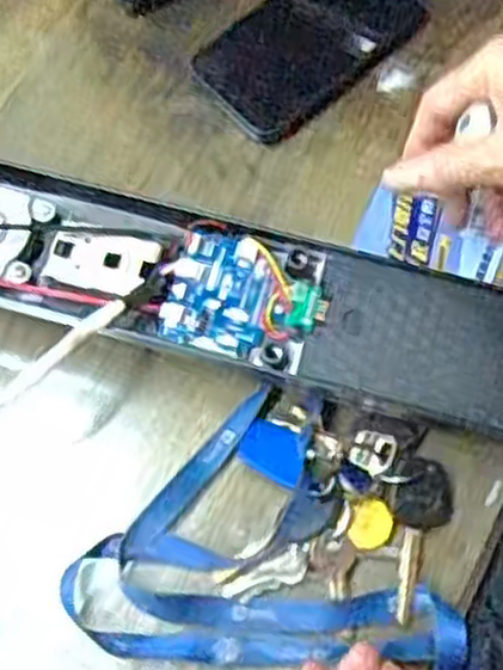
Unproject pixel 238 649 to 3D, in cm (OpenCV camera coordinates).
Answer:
(-0.7, 15.1, 47.1)

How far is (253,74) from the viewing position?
57.5 cm

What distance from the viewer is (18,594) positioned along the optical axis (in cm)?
49.0

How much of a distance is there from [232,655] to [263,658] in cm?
1.5

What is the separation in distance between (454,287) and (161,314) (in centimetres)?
14.4

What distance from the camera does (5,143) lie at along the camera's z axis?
22.65 inches

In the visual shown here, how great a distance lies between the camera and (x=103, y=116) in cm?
57.8

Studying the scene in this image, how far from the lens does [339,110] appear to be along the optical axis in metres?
0.580

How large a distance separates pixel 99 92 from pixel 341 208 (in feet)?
0.557

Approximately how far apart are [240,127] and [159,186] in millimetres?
62

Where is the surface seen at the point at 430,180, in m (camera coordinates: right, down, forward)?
(0.084, -0.072, 0.440)

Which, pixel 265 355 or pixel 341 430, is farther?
pixel 341 430

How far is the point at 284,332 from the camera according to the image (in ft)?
1.516

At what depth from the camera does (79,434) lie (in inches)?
20.56

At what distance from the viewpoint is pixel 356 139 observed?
0.576 meters

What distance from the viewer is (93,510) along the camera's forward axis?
511 mm

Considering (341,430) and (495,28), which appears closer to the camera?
(341,430)

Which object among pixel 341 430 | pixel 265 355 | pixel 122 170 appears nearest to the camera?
pixel 265 355

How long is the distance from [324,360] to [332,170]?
0.161m

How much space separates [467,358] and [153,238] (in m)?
0.166

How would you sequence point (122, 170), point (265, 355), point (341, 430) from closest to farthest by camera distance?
point (265, 355)
point (341, 430)
point (122, 170)

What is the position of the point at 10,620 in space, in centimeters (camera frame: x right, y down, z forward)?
(-12.2, 14.3, 48.4)
